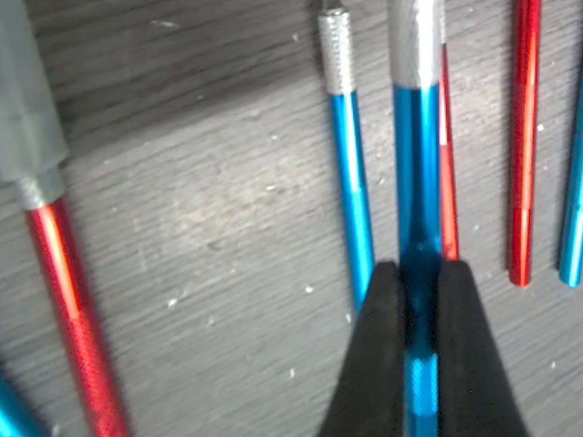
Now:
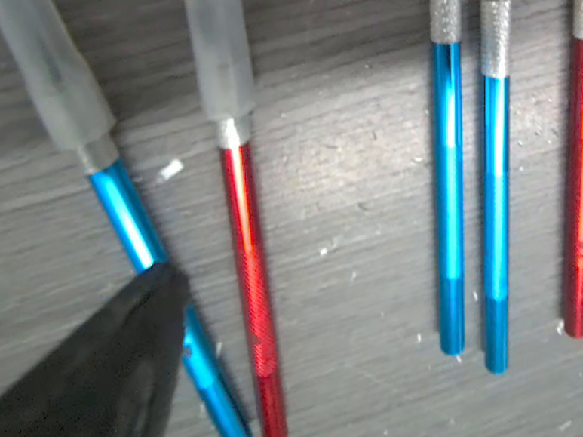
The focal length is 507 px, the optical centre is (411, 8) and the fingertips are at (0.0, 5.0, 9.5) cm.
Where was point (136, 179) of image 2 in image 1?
out of view
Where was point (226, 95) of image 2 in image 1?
[24, 150]
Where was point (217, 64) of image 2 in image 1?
[8, 116]
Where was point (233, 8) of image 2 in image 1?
[24, 52]
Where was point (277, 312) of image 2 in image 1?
[123, 378]
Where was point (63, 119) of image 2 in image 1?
out of view
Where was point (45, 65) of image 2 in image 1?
out of view
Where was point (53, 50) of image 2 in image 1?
out of view
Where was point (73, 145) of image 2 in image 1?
out of view
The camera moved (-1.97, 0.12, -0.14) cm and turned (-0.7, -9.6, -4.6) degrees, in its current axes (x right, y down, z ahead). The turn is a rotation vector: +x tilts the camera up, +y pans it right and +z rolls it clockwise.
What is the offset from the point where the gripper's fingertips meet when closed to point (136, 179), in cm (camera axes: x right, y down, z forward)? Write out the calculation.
Same point in image 1: out of view, so can't triangulate
Estimated depth ≈ 12.7 cm
Right of the camera ≈ -6.9 cm
Down from the camera ≈ 4.0 cm
From the fingertips = (right, down, depth) − fingertips = (-6.9, 4.0, 12.7) − (0.0, 5.0, 9.5) = (-6.9, -1.0, 3.2) cm
Between the fingers? no
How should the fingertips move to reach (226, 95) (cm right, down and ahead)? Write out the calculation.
Same point in image 1: (24, 150)
Lens distortion: small
With the camera's turn undone = (24, 150) rotated by (0.7, 9.6, 4.6) degrees = (137, 104)
Disparity in x = 137 − 226 = -89 px
Pixels from centre = 137 − 411 = -274 px
Depth = (focal length × move right − pixels from centre × move ahead) ÷ disparity = (507 × (-1.97) − (-274) × (-0.14)) ÷ (-89) = (-998.79 − 38.36) ÷ (-89) = -1037.15 ÷ (-89) = 11.7 cm
Right of the camera = (x − centre x) × depth ÷ focal length = (226 − 411) × 11.7 ÷ 507 = -4.3 cm
Down from the camera = (y − centre y) × depth ÷ focal length = (95 − 8) × 11.7 ÷ 507 = 2.0 cm
From the fingertips = (right, down, depth) − fingertips = (-4.3, 2.0, 11.7) − (0.0, 5.0, 9.5) = (-4.3, -3.0, 2.2) cm
Between the fingers? no
